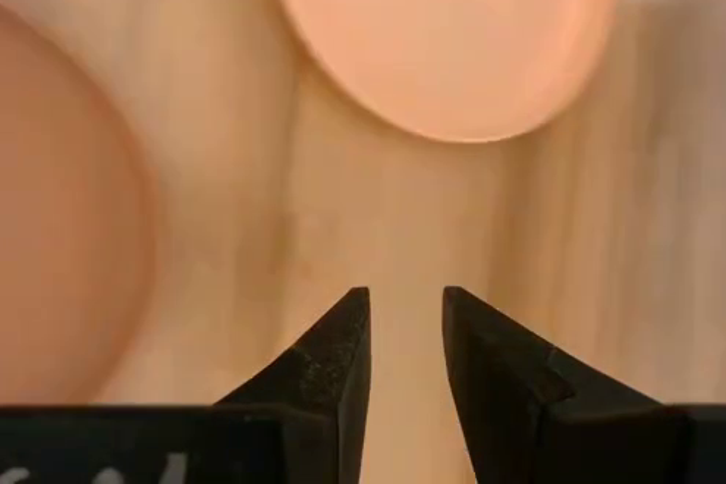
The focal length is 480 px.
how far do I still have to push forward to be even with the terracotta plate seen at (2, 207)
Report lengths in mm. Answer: 74
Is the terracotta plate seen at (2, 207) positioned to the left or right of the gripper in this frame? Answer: left
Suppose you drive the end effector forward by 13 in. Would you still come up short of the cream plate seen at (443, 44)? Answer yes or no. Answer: no
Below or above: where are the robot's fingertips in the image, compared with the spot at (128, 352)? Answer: above
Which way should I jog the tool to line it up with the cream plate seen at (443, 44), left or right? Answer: right
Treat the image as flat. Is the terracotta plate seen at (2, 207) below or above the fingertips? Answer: above
